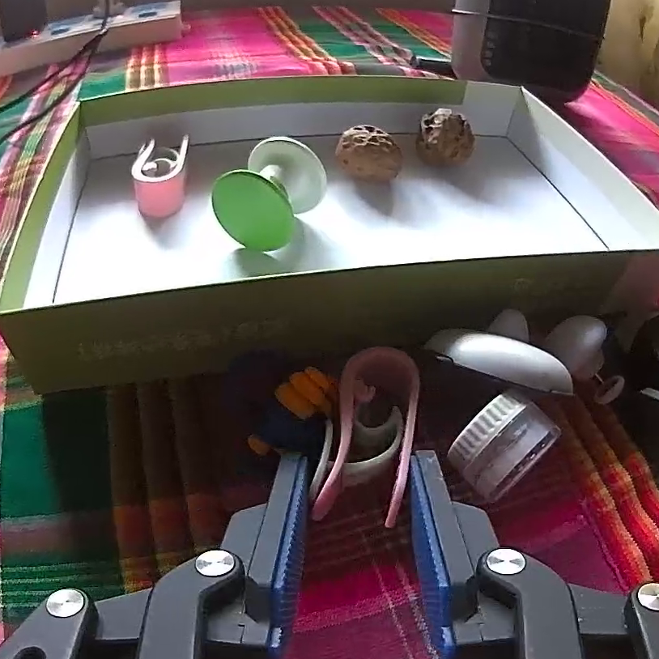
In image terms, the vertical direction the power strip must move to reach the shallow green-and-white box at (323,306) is down.
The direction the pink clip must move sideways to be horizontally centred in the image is right.
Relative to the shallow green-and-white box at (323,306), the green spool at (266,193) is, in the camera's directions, 0.021 metres left, 0.040 metres up and 0.025 metres forward.
